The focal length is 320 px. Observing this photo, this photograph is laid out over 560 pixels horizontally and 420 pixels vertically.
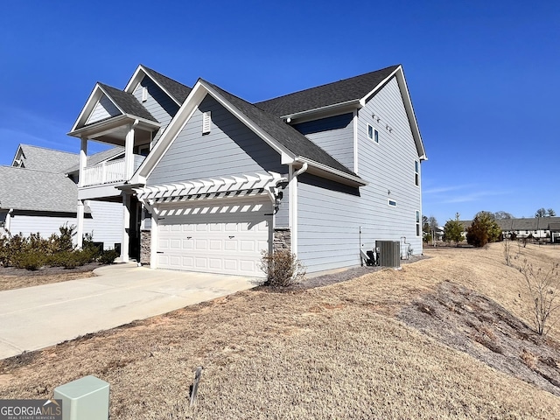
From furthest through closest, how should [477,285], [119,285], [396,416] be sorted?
[477,285] → [119,285] → [396,416]

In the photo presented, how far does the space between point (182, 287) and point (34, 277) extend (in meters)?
5.74

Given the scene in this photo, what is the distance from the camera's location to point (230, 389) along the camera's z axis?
10.9ft

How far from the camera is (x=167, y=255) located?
1205 centimetres

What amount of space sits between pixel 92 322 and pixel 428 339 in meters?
5.65

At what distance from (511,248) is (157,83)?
3527 cm

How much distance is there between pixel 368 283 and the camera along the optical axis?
8.72m

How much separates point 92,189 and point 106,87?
16.0ft

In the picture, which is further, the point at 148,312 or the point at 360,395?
the point at 148,312

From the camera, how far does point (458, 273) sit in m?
12.4

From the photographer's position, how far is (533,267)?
842 inches

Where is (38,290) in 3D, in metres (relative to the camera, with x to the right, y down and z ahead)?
(-6.42, 2.13, 8.62)

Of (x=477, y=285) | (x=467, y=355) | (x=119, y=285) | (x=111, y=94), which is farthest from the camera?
(x=111, y=94)

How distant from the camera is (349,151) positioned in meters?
12.1

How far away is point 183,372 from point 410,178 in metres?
17.3

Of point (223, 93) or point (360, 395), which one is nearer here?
point (360, 395)

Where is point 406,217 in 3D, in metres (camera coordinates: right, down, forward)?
(6.89, 0.41, 17.69)

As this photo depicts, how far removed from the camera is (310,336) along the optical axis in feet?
15.4

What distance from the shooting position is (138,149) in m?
17.7

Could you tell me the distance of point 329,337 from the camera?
15.3 feet

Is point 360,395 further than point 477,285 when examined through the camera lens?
No

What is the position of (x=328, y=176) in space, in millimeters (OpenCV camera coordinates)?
(1562, -1084, 10438)

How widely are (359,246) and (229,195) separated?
5596 mm
